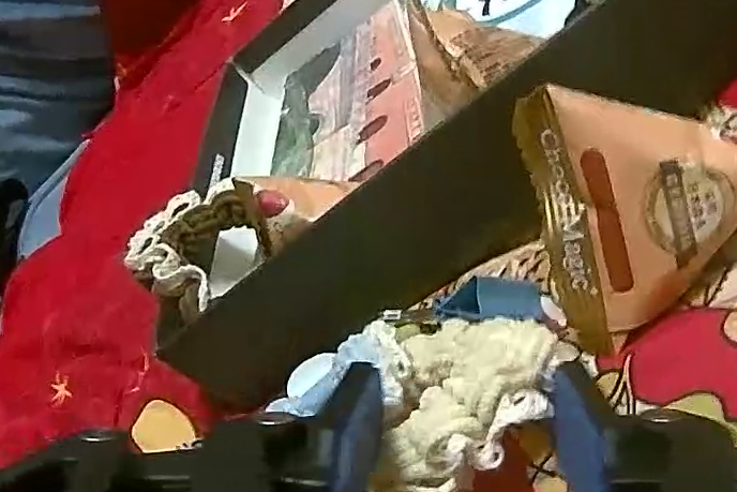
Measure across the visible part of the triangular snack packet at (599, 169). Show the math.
Actual span ≈ 5.3 cm
Edges: (523, 99), (708, 269)
Span in the image = √((708 - 523)² + (269 - 99)²) = 251 px
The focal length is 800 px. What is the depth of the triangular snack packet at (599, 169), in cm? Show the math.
Depth = focal length × actual span / span in the image = 800 × 5.3 / 251 = 16.9 cm
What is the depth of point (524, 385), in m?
0.14
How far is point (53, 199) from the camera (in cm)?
61.3
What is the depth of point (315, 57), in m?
0.40
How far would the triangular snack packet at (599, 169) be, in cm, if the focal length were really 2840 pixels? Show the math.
Depth = focal length × actual span / span in the image = 2840 × 5.3 / 251 = 60.0 cm
